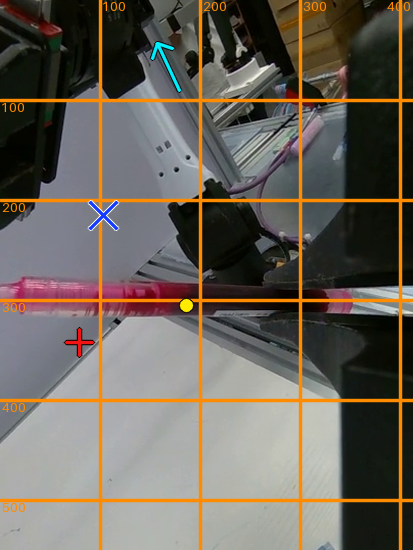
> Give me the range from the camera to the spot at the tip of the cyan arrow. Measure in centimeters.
68.0 centimeters from the camera.
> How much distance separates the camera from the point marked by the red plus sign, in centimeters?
Approximately 71.3 centimeters.
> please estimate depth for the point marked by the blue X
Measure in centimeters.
71.1 centimeters from the camera.
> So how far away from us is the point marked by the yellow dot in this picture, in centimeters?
That's 10.8 centimeters.
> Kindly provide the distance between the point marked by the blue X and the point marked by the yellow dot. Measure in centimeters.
Estimated: 63.7 centimeters.
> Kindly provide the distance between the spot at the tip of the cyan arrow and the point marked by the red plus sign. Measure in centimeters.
My estimate is 53.0 centimeters.
